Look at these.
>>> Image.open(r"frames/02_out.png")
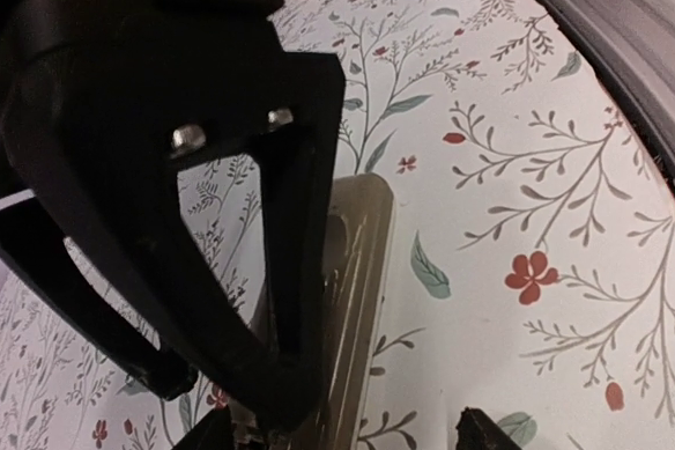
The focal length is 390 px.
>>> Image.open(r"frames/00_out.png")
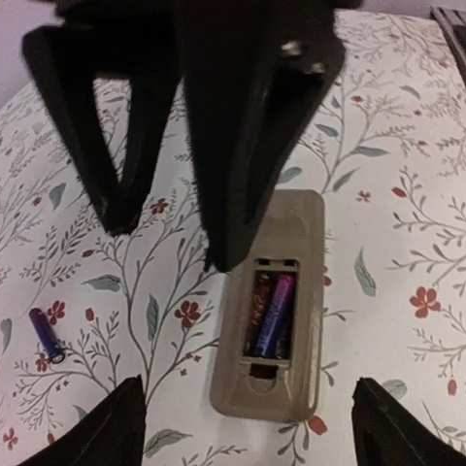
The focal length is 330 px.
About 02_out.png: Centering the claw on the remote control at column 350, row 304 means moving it 0.2 cm to the right and 0.9 cm up.
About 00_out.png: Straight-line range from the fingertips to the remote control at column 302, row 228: 10.1 cm.
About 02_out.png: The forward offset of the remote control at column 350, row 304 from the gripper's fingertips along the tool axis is 4.3 cm.
